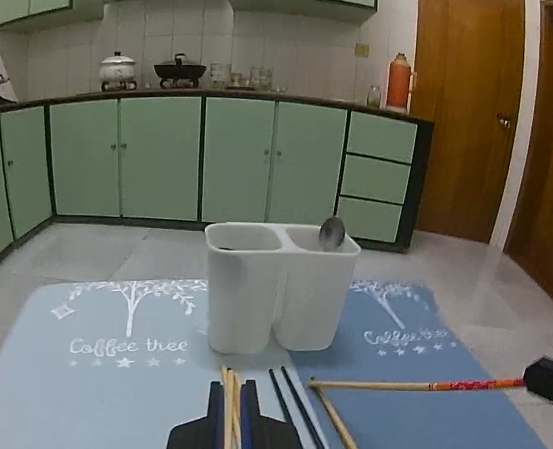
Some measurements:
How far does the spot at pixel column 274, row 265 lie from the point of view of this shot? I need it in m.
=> 0.344 meters
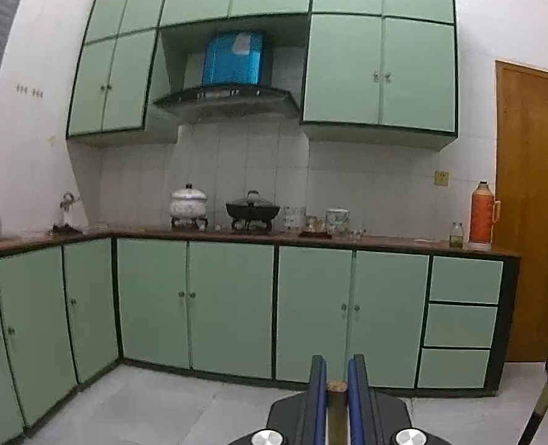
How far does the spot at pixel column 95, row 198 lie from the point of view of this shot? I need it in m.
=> 2.573 meters
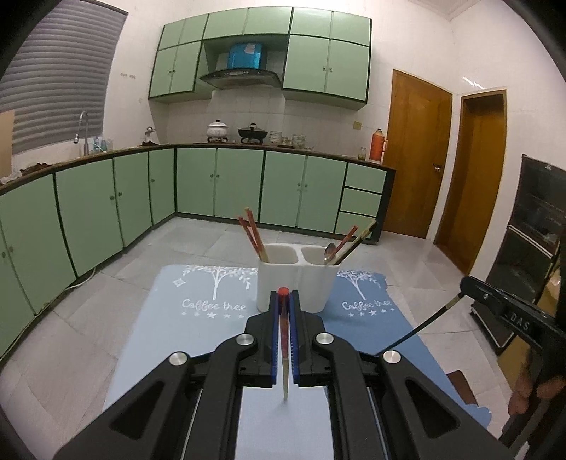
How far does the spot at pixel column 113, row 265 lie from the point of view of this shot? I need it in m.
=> 1.223 meters
